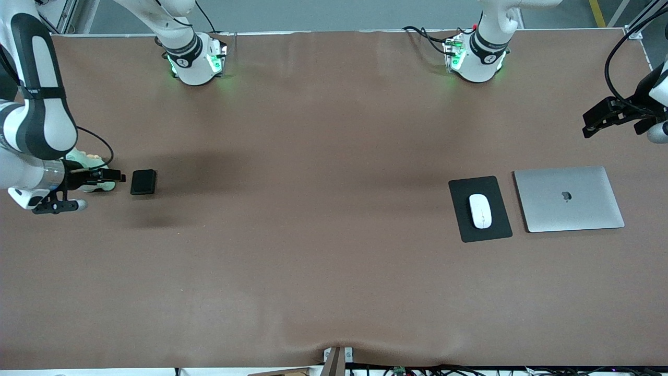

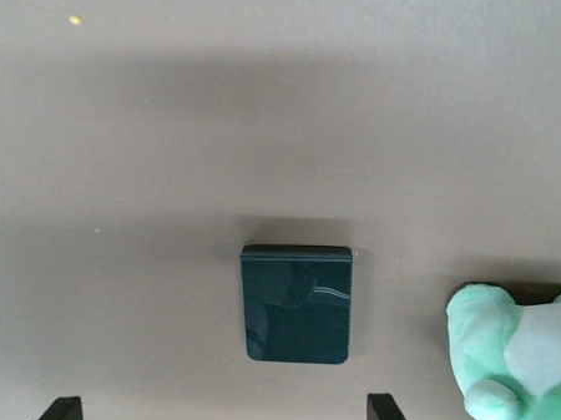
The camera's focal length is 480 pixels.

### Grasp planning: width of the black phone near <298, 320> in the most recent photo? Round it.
~3 in

